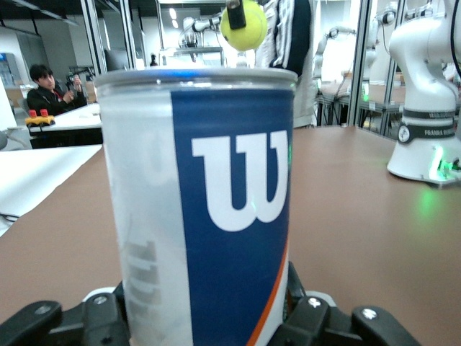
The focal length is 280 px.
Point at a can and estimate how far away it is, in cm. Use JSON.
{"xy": [197, 138], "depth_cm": 8.1}
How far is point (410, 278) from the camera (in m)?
0.410
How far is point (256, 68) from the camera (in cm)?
8.4
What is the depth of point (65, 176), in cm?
89.7
